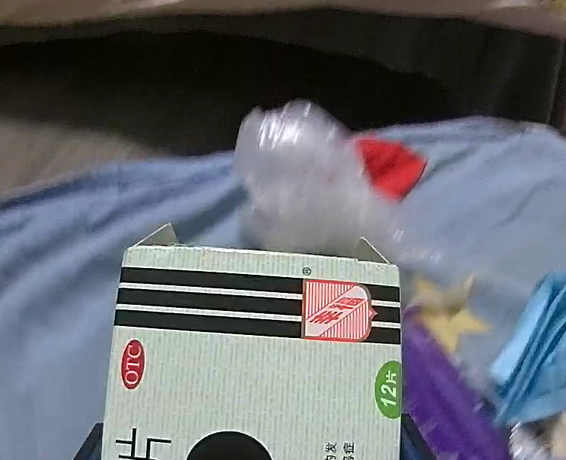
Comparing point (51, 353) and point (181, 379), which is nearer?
point (181, 379)

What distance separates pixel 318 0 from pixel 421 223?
318mm

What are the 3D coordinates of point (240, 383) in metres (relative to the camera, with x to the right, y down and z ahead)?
(-0.009, 0.034, 0.099)

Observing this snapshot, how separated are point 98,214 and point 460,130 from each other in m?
0.257

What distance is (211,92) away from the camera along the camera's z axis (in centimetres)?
75.3

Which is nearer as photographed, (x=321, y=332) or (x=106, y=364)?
(x=321, y=332)

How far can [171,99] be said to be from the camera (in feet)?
2.419

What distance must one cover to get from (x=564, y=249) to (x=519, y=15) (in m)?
0.234

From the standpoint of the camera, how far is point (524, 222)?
28.1cm

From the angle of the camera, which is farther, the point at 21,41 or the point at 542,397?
the point at 21,41

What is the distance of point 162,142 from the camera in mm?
668

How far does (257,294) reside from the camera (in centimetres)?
10.8

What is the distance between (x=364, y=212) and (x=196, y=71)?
26.39 inches

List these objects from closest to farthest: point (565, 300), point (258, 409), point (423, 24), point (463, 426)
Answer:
point (258, 409) → point (463, 426) → point (565, 300) → point (423, 24)

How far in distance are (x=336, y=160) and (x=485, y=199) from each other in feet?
0.459

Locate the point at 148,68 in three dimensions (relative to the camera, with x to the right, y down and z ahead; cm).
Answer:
(-24.0, -30.5, 79.9)

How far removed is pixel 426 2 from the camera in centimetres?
41.1

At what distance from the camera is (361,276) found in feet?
0.371

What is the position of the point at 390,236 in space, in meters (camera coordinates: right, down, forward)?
(0.051, 0.002, 0.219)

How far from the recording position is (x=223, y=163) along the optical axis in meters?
0.278

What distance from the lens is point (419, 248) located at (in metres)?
0.259

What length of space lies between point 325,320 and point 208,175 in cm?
17.8

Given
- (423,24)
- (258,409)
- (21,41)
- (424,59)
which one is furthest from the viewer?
(21,41)
